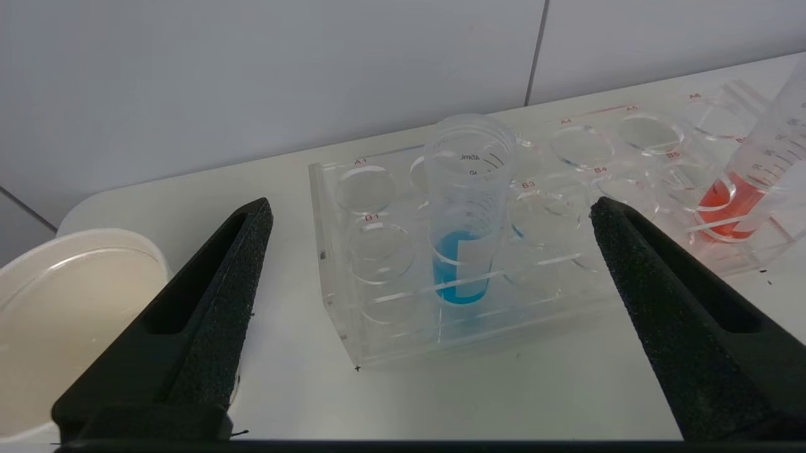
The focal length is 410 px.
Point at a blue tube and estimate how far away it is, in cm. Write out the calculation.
Position in the image: (463, 265)
Endpoints: (429, 208), (508, 211)
Size in the image = √((508 - 429)² + (211 - 208)²) = 79 px
Physical size ≈ 3.0 cm
Depth = focal length · physical size / size in the image = 410 · 3.0 / 79 = 15.6 cm
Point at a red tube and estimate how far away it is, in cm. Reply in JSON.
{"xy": [738, 199], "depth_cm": 19.2}
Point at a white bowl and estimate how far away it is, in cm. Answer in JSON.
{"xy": [69, 309], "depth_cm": 18.0}
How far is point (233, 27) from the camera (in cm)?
24.4
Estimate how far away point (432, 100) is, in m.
0.320
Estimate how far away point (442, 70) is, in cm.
30.1
